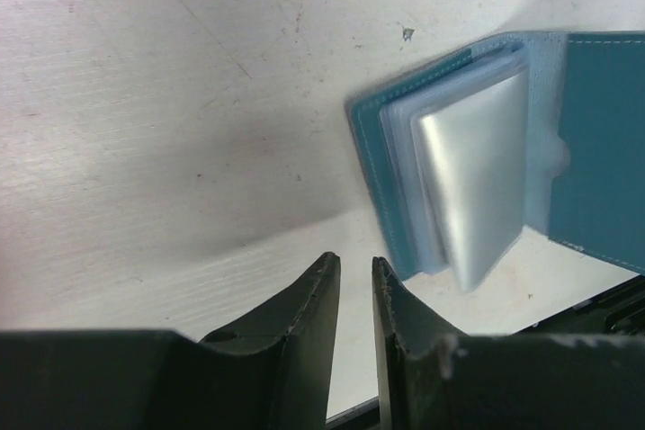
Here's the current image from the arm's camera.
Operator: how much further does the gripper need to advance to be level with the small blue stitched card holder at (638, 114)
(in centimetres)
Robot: 4.8
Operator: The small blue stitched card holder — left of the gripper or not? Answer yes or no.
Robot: No
